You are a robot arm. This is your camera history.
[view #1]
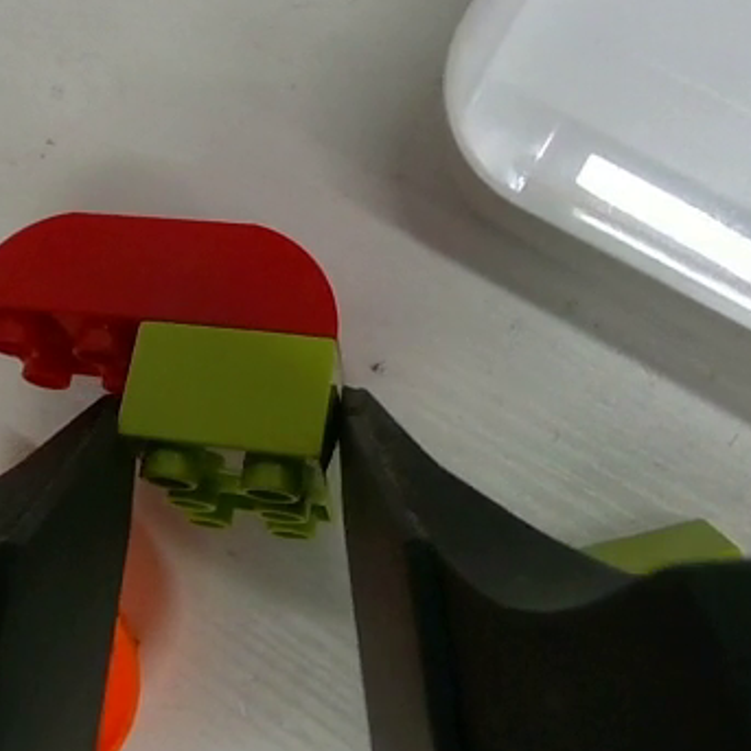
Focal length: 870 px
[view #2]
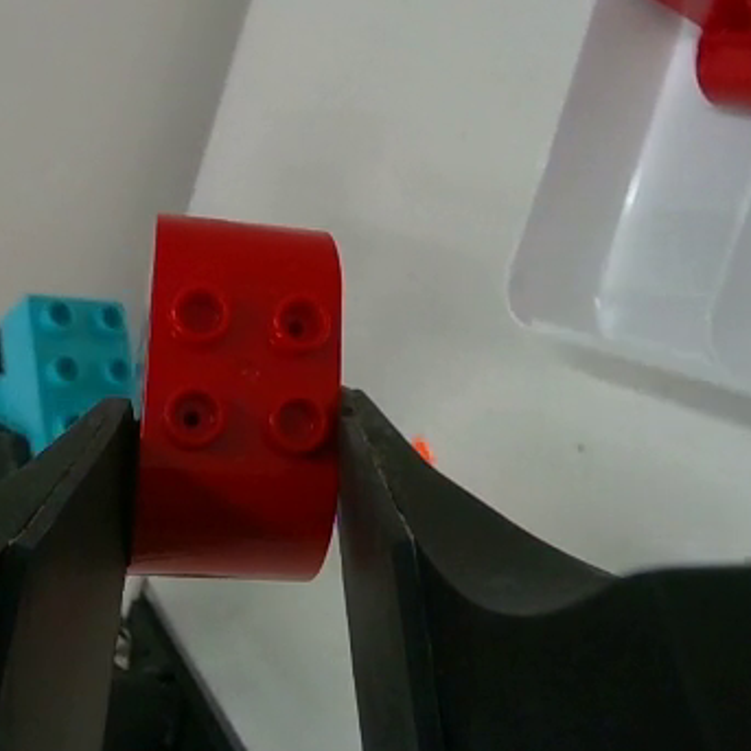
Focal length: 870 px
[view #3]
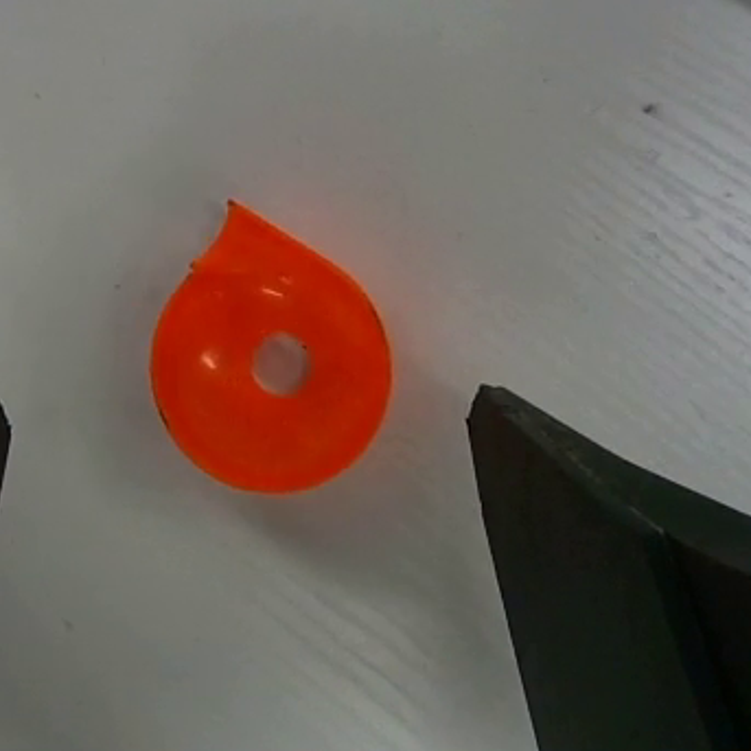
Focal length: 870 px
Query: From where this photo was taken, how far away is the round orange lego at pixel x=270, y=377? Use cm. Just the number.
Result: 17.9
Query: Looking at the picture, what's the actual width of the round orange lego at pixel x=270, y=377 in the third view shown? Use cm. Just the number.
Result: 4.7
